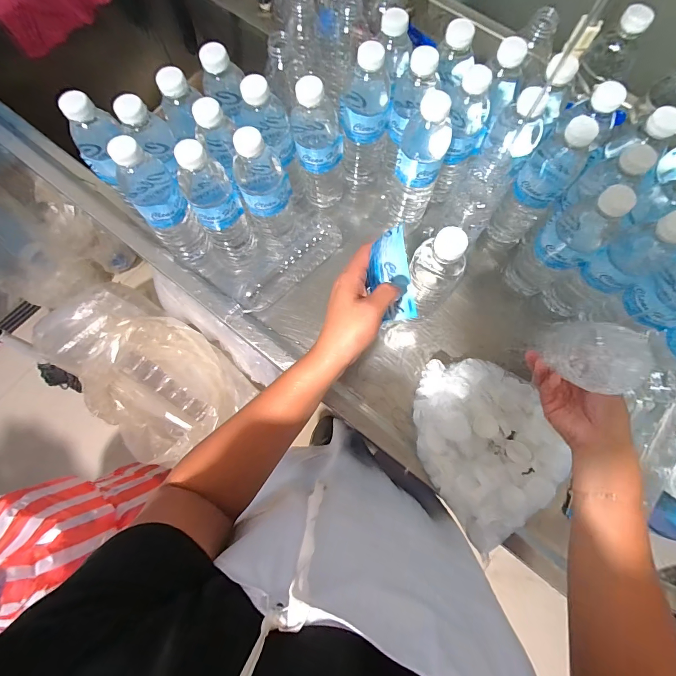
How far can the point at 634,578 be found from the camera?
305mm

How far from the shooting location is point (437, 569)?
0.896 feet

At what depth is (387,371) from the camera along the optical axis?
515mm

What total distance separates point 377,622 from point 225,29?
100.2 cm

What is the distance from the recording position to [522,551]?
19.67 inches

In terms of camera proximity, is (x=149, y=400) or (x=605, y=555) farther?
(x=149, y=400)

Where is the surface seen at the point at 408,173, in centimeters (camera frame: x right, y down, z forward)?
(9.6, -22.1, 46.7)

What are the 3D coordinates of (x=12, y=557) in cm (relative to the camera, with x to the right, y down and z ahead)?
(-63.4, 42.8, 67.5)

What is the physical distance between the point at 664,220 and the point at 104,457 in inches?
65.20

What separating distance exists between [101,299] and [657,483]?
128.0 centimetres

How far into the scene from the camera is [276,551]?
244 millimetres

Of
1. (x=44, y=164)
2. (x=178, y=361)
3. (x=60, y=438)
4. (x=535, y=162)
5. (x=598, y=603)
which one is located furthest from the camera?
(x=60, y=438)

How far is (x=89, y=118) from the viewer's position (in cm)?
39.4

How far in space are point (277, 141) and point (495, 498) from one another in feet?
1.737

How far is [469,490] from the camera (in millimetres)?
421

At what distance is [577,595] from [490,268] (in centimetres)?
42.6

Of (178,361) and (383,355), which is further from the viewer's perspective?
(178,361)

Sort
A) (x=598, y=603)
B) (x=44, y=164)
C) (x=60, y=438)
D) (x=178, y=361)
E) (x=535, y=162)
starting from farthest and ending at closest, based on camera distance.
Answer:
(x=60, y=438) → (x=178, y=361) → (x=44, y=164) → (x=535, y=162) → (x=598, y=603)

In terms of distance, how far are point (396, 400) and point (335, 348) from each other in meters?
0.216

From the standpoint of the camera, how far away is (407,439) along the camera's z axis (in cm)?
48.3

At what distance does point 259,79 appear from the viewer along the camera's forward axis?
38.9 centimetres

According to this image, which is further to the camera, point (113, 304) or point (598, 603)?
point (113, 304)

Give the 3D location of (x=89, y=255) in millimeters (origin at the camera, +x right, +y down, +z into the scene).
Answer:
(-894, -297, 1246)
